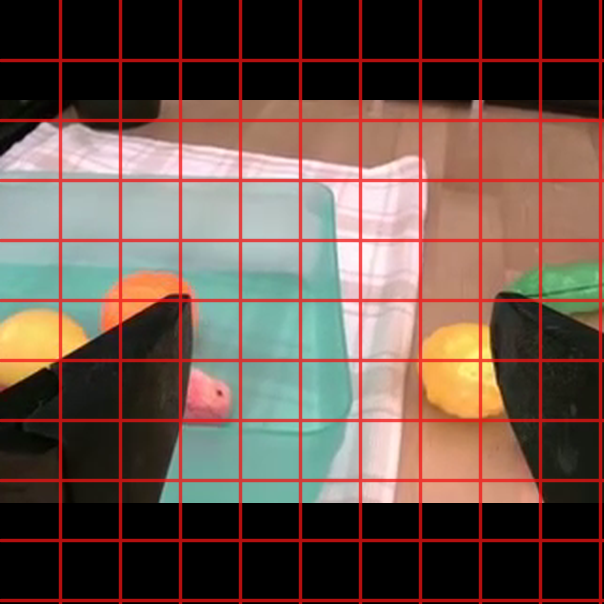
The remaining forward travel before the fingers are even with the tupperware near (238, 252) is 271 mm.
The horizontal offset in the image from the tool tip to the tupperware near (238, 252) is 40 mm to the left.
